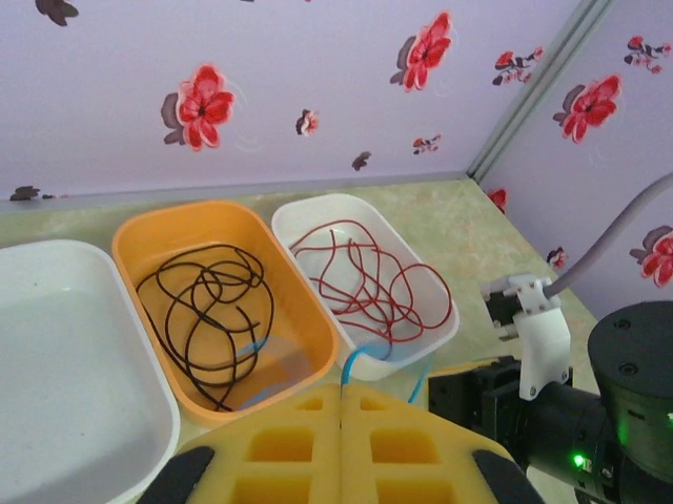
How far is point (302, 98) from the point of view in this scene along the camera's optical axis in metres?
0.572

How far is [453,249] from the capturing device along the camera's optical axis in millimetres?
678

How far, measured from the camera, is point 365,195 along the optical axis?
27.42 inches

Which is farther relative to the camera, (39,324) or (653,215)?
(653,215)

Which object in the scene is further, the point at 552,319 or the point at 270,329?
the point at 270,329

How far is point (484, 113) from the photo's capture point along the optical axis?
2.551 feet

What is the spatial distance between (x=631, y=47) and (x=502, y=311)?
2.049 ft

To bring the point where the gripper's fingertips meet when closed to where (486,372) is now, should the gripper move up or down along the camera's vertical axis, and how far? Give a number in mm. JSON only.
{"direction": "down", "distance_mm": 52}

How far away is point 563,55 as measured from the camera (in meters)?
0.708

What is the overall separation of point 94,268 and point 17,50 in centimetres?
21.8

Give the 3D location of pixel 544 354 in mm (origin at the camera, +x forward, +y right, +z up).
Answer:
(256, 129, -64)

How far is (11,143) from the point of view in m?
0.447

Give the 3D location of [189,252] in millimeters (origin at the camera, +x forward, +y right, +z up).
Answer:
(499, -177, -1)

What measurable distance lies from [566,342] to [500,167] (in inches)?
26.68

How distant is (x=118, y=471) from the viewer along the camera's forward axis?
33.6 centimetres

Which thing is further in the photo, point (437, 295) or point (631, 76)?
point (631, 76)

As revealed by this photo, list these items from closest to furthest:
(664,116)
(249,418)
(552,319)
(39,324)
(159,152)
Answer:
(249,418), (552,319), (39,324), (159,152), (664,116)

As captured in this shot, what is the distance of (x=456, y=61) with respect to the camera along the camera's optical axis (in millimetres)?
646

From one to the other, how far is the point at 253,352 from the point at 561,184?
0.646m

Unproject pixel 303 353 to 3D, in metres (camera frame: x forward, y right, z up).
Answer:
(0.456, -0.037, -0.112)

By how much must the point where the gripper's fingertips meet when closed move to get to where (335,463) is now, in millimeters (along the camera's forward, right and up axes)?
(-35, -1, -1)

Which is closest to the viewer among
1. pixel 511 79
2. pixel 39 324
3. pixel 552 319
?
pixel 552 319

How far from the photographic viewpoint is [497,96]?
75.5 centimetres

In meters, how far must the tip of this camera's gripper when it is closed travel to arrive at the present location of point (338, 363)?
0.372

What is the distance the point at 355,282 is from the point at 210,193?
250mm

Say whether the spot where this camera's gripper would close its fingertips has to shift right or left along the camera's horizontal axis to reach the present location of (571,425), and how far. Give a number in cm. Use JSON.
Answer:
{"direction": "right", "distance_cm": 13.4}

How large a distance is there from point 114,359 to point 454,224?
0.558 m
